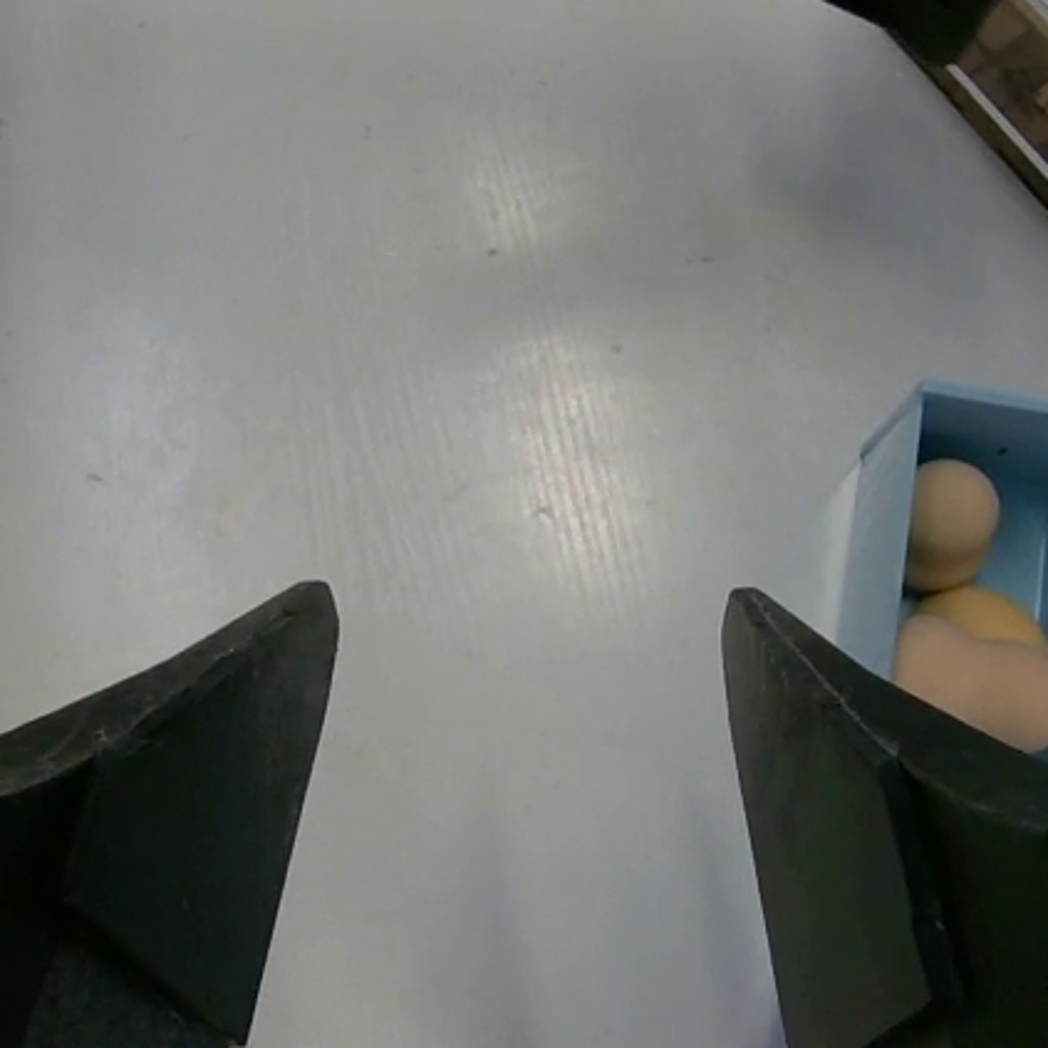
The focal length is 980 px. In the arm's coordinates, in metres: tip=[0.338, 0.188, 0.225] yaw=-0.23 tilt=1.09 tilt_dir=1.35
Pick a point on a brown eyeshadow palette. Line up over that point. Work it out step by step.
Brown eyeshadow palette: pixel (1044, 102)
Spot straight below the gripper: (558, 667)
Error right in the image ~ 0.193 m
Error up in the image ~ 0.223 m
Image right, in the arm's axes = (cos(yaw), sin(yaw)) = (cos(-0.23), sin(-0.23)) = (0.974, -0.228)
Image up, in the arm's axes = (-sin(yaw), cos(yaw)) = (0.228, 0.974)
Move = error right * image right + error up * image up = 0.193 * (0.974, -0.228) + 0.223 * (0.228, 0.974) = (0.239, 0.173) m
Goal = tip + move = (0.338, 0.188) + (0.239, 0.173) = (0.577, 0.361) m
Length of the move = sqrt(0.239**2 + 0.173**2) = 0.295 m
Lined up before moving (within 0.02 m)? 0.295 >= 0.02, so no
